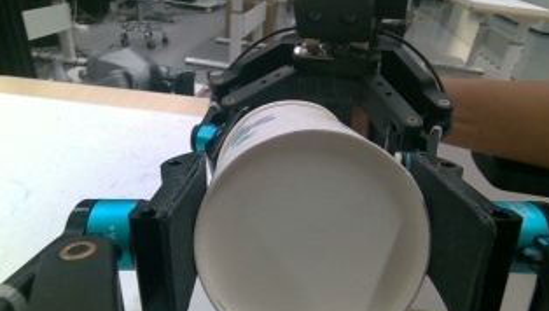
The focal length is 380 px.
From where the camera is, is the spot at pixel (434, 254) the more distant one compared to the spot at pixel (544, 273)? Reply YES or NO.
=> YES
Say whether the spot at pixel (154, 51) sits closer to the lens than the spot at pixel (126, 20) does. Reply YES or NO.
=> YES
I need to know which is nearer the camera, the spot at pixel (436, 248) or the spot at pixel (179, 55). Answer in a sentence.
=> When the spot at pixel (436, 248) and the spot at pixel (179, 55) are compared by distance to the camera, the closer is the spot at pixel (436, 248).
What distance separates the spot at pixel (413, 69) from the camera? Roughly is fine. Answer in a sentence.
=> In camera coordinates, the spot at pixel (413, 69) has a depth of 206 millimetres.
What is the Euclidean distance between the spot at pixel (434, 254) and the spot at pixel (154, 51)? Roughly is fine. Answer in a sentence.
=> The spot at pixel (434, 254) and the spot at pixel (154, 51) sit about 3149 millimetres from each other.
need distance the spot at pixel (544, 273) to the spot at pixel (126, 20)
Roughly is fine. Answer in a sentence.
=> In the real scene, the spot at pixel (544, 273) and the spot at pixel (126, 20) are separated by 4201 millimetres, point to point.
